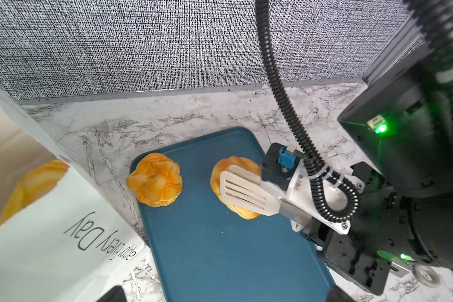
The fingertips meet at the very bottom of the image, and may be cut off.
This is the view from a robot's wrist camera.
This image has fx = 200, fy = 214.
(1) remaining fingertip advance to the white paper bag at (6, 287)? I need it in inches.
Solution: approx. 0.7 inches
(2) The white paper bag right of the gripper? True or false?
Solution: false
